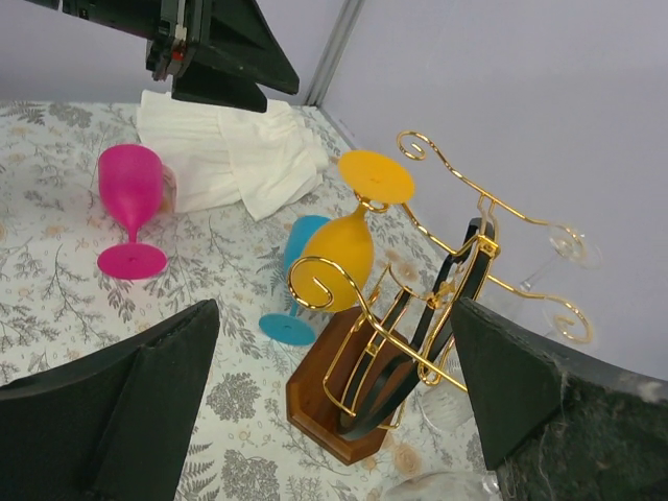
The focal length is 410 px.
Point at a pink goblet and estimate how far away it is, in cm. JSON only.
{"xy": [128, 167], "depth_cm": 52.3}
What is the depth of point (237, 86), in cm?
34.0
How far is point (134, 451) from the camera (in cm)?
8.9
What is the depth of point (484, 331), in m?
0.117
